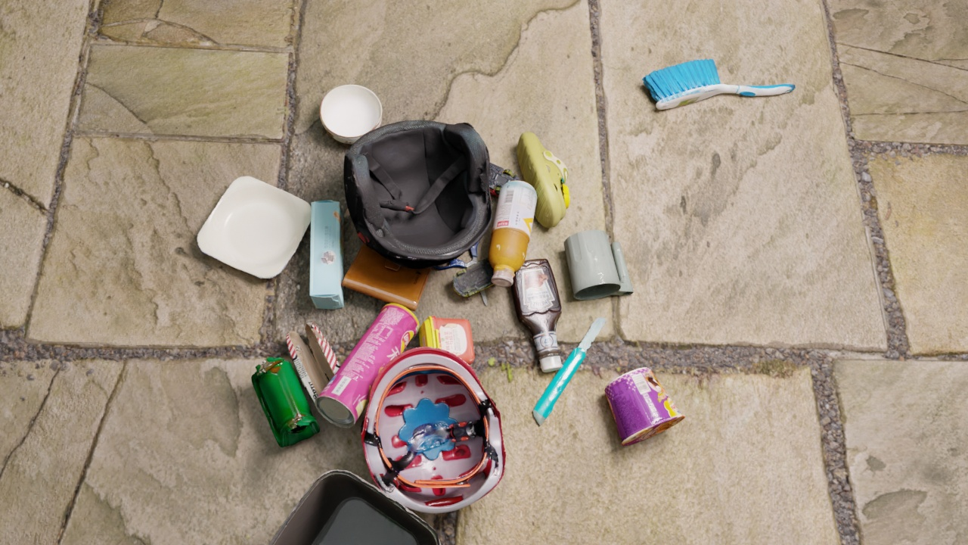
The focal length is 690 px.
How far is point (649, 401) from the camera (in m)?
1.086
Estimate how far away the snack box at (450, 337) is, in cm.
115.2
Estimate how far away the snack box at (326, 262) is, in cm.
118.8
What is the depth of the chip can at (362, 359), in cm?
109.6
